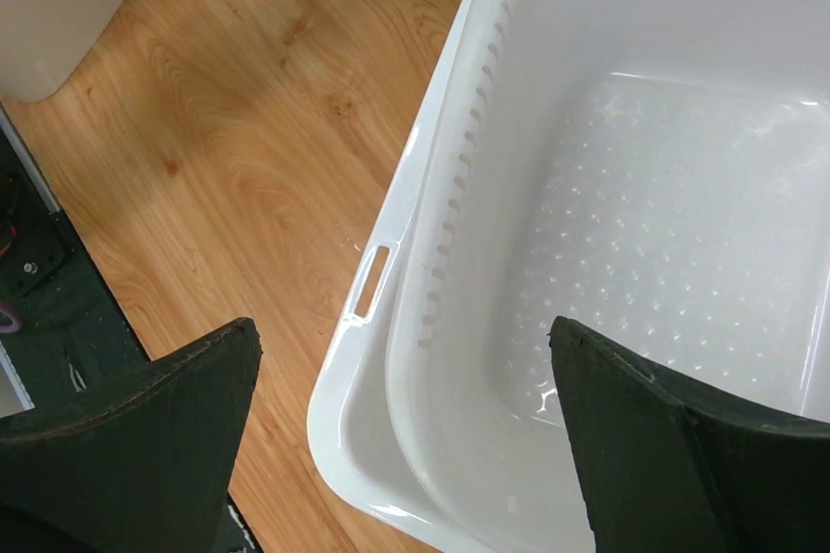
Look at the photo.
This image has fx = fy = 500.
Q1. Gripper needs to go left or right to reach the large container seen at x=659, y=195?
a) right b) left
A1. a) right

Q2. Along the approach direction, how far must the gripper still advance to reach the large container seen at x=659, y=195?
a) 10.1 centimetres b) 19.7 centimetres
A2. b) 19.7 centimetres

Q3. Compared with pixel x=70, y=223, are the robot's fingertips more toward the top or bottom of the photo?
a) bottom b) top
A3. a) bottom

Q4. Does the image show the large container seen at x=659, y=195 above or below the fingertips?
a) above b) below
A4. a) above

